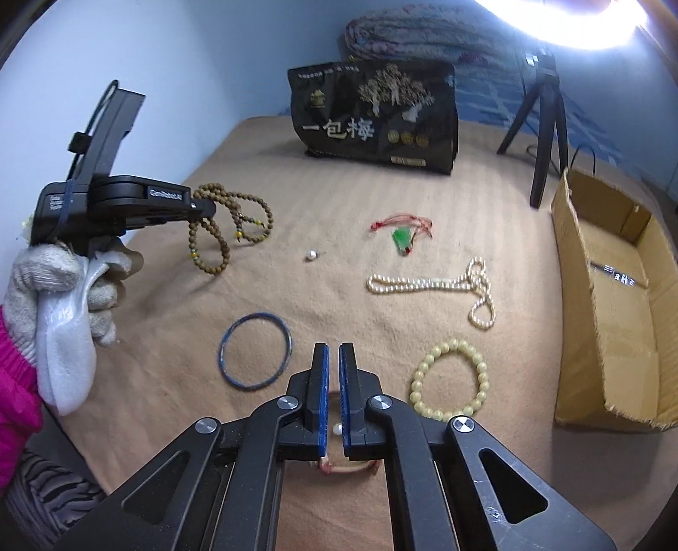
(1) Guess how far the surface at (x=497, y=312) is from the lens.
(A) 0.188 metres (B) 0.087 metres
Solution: A
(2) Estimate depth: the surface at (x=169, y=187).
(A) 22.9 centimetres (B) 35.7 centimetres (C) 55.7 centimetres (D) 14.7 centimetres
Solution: D
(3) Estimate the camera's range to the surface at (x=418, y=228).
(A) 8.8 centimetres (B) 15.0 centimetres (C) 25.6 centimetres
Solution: C
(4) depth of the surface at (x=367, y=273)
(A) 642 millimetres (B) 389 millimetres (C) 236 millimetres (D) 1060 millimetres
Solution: C
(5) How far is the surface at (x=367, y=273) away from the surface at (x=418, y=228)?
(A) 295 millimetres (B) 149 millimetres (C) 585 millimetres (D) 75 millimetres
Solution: D
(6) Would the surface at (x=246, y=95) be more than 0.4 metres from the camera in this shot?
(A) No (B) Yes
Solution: B
